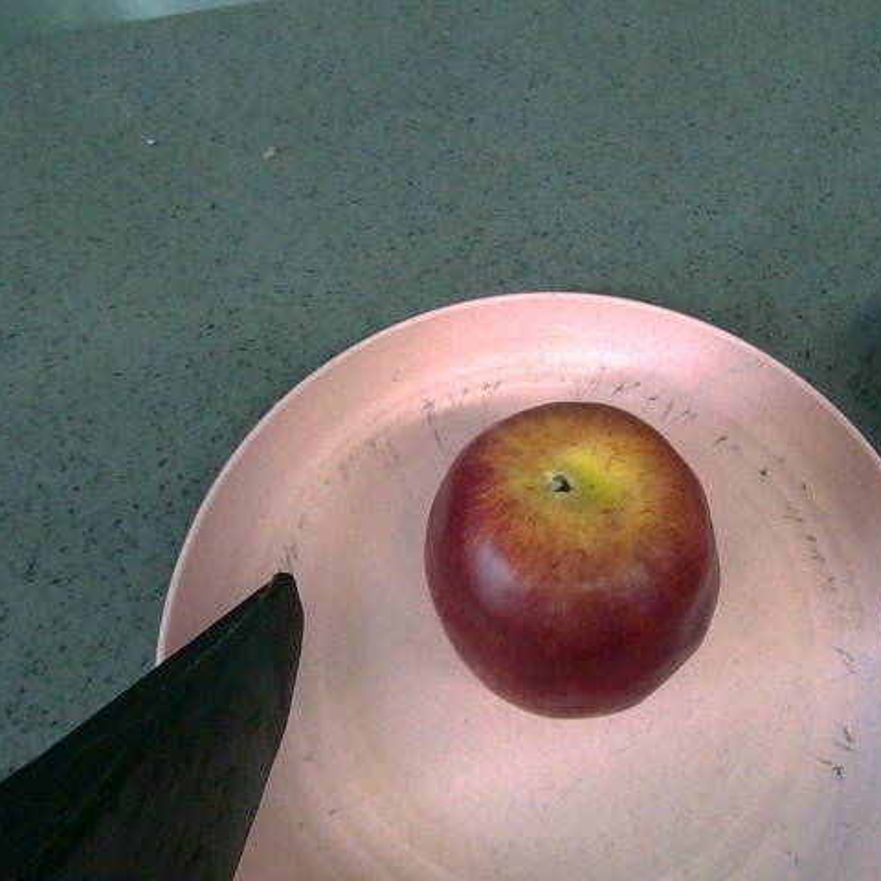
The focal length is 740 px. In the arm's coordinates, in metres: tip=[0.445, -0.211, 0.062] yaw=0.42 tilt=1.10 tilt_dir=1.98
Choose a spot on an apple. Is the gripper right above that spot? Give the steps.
Apple: pixel (573, 558)
Spot straight below the gripper: (529, 768)
Offset right in the image ≈ 0.005 m
Offset up in the image ≈ 0.032 m
Image right, in the arm's axes = (cos(yaw), sin(yaw)) = (cos(0.42), sin(0.42)) = (0.913, 0.408)
Image up, in the arm's axes = (-sin(yaw), cos(yaw)) = (-0.408, 0.913)
Move = offset right × image right + offset up × image up = 0.005 × (0.913, 0.408) + 0.032 × (-0.408, 0.913) = (-0.008, 0.031) m
New position = tip + move = (0.445, -0.211) + (-0.008, 0.031) = (0.437, -0.180) m
Distance to move = √((-0.008)² + 0.031²) = 0.032 m
Lined up (within 0.02 m)? 0.032 ≥ 0.02, so no
